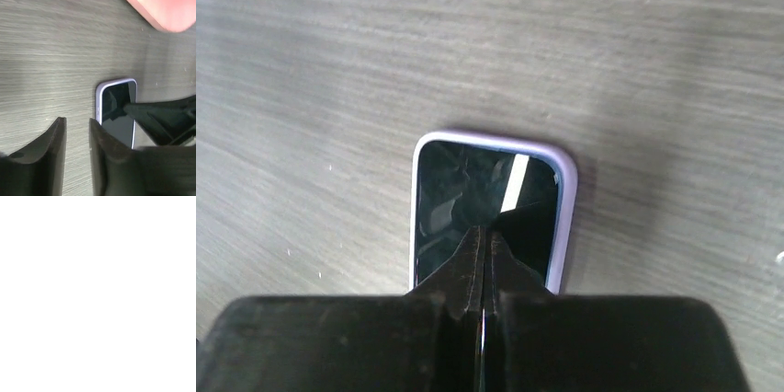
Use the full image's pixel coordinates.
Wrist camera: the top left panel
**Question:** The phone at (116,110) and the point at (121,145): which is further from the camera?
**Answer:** That's the phone at (116,110).

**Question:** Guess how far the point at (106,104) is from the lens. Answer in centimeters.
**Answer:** 25.8 cm from the camera.

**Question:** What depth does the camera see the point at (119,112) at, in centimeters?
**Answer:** Somewhere near 28.0 cm.

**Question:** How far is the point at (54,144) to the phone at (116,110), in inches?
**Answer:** It's about 7.6 in.

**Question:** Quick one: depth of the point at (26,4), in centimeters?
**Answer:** The depth is 17.4 cm.

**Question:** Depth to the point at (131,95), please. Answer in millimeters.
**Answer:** It's roughly 286 mm from the lens.

